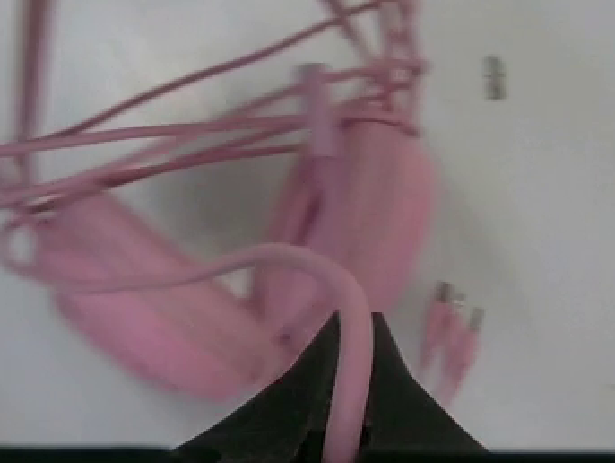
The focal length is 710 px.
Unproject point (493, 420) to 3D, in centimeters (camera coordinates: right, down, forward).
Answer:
(11.0, 11.1, 40.4)

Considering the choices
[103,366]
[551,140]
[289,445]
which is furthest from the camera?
[551,140]

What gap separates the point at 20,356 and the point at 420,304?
0.23 m

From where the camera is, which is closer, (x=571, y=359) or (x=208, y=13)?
(x=571, y=359)

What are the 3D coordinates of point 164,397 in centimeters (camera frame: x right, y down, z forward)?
(-7.9, 9.2, 40.2)

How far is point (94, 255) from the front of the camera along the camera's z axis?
0.27 metres

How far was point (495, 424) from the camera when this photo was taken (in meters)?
0.40

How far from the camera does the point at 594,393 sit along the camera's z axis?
40.8 cm

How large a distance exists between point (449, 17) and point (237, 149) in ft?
0.53

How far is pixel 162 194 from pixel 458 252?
0.18 m

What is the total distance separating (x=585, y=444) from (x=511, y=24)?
0.880 feet

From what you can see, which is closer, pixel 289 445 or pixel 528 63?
pixel 289 445

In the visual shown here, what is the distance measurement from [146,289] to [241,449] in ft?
0.65

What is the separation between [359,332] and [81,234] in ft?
0.55

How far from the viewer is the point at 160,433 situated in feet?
1.31

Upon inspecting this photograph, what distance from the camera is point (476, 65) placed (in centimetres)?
44.3

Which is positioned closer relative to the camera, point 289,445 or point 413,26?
point 289,445

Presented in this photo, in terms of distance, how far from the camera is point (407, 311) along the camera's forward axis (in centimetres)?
41.4

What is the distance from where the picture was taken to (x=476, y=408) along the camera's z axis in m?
0.41

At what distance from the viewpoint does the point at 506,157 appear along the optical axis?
43.2 centimetres

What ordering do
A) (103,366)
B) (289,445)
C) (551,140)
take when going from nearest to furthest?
(289,445) → (103,366) → (551,140)

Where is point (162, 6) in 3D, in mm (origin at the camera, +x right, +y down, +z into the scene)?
(-88, -138, 443)

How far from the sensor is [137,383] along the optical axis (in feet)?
1.32
